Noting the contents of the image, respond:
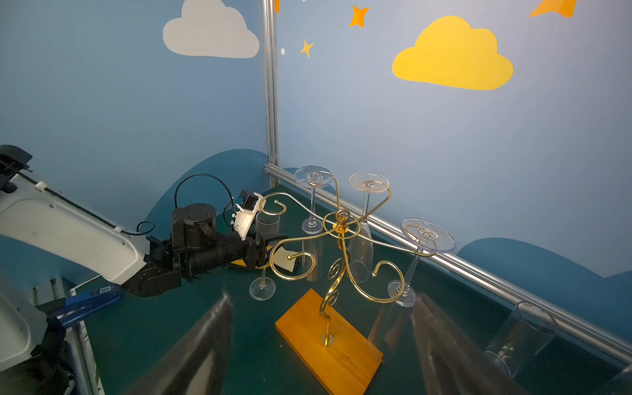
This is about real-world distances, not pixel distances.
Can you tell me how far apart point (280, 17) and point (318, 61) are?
0.703 ft

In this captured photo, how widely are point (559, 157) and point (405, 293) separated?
1.345ft

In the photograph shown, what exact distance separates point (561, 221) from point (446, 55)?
0.41 meters

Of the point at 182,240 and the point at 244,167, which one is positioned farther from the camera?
the point at 244,167

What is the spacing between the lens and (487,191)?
0.54m

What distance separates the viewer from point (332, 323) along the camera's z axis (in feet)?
1.69

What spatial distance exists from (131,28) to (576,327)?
123.0 centimetres

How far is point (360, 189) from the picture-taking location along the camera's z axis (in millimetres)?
394

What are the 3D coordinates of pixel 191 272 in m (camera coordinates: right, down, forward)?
(-0.216, 0.140, 0.380)

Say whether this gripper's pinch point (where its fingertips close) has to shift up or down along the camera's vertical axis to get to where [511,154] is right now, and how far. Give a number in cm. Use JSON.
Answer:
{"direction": "up", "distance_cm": 11.1}

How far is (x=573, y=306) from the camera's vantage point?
0.50 m

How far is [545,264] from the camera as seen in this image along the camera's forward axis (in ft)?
1.67

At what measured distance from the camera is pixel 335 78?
0.71 metres

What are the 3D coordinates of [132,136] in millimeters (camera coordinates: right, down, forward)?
(-512, -123, 613)

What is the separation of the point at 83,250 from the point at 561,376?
2.971ft

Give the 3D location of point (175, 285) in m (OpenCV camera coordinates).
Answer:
(-0.238, 0.157, 0.371)

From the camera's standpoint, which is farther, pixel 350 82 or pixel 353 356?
pixel 350 82

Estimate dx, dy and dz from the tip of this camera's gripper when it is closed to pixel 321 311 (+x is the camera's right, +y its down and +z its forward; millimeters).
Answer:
(9, 174, 326)

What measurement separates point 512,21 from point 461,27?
0.09m

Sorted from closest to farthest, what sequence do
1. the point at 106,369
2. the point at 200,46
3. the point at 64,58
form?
the point at 106,369
the point at 64,58
the point at 200,46

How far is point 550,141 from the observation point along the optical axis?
440 mm

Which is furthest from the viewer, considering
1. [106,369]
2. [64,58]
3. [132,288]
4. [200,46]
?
[200,46]

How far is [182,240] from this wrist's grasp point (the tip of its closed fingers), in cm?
35.4

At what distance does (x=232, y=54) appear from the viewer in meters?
0.75

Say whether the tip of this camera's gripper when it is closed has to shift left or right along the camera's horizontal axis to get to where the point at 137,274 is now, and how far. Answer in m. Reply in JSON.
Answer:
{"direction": "left", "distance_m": 0.267}

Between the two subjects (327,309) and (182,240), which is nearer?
(182,240)

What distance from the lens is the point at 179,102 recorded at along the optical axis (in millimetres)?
675
